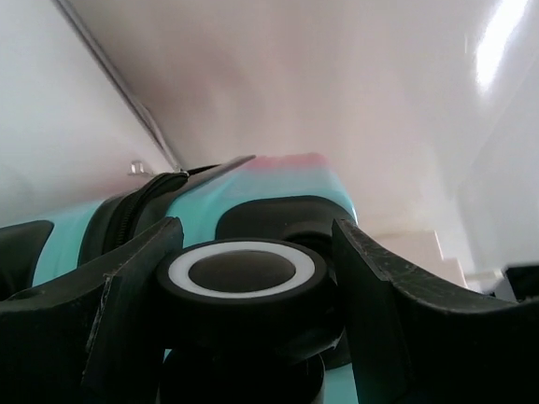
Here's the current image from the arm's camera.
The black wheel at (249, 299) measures 0.052 metres across.
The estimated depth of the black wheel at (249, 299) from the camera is 0.104 metres.
